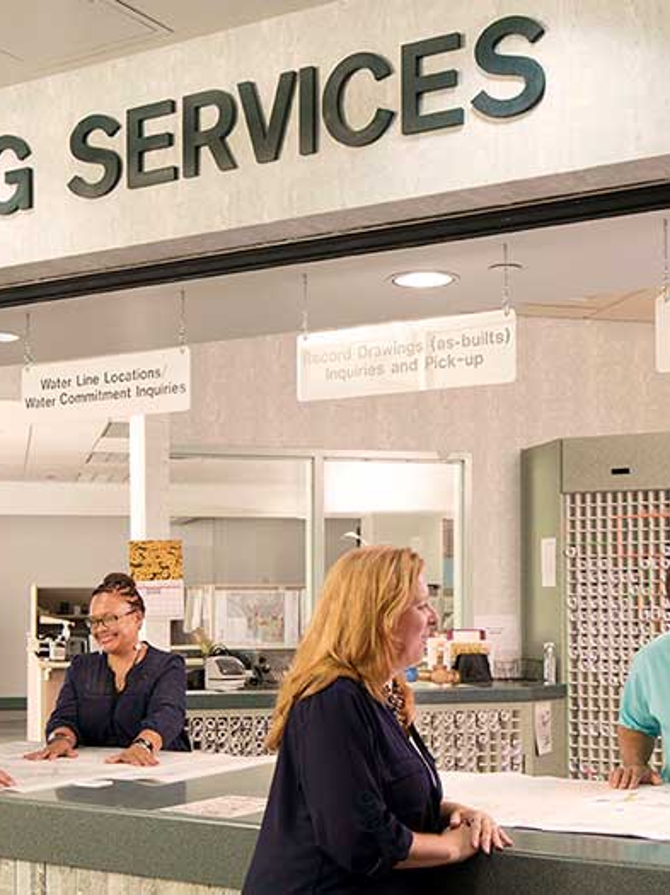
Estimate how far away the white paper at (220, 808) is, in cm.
373.6
